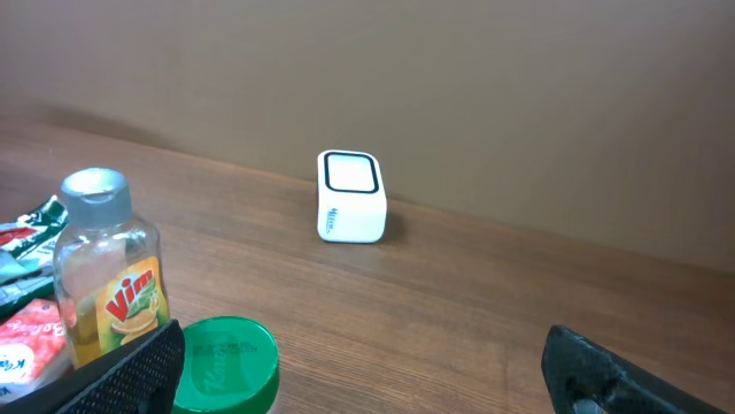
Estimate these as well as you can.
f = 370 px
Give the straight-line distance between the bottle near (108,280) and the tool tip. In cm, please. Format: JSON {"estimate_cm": 19.1}
